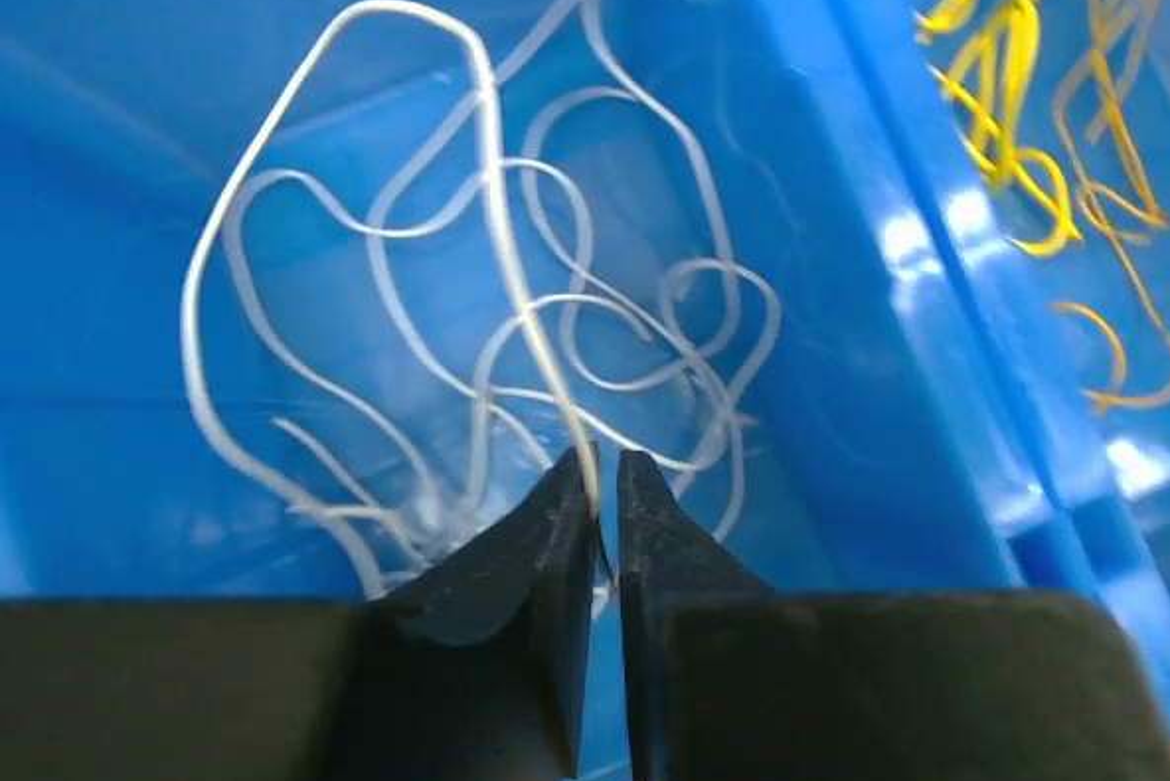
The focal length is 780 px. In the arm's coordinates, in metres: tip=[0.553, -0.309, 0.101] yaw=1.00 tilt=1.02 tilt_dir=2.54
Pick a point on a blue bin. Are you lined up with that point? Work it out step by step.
Blue bin: at (929, 453)
Going straight down, the gripper lands at: (609, 465)
Gap right in the picture ≈ 0.053 m
Gap up in the picture ≈ -0.001 m
Picture right, in the arm's axes = (cos(yaw), sin(yaw)) = (cos(1.00), sin(1.00)) = (0.540, 0.841)
Picture up, in the arm's axes = (-sin(yaw), cos(yaw)) = (-0.841, 0.540)
Move = gap right * picture right + gap up * picture up = 0.053 * (0.540, 0.841) + (-0.001) * (-0.841, 0.540) = (0.029, 0.044) m
Goal = tip + move = (0.553, -0.309) + (0.029, 0.044) = (0.582, -0.265) m
Distance to move = sqrt(0.029^2 + 0.044^2) = 0.053 m
Lined up (within 0.02 m)? 0.053 >= 0.02, so no
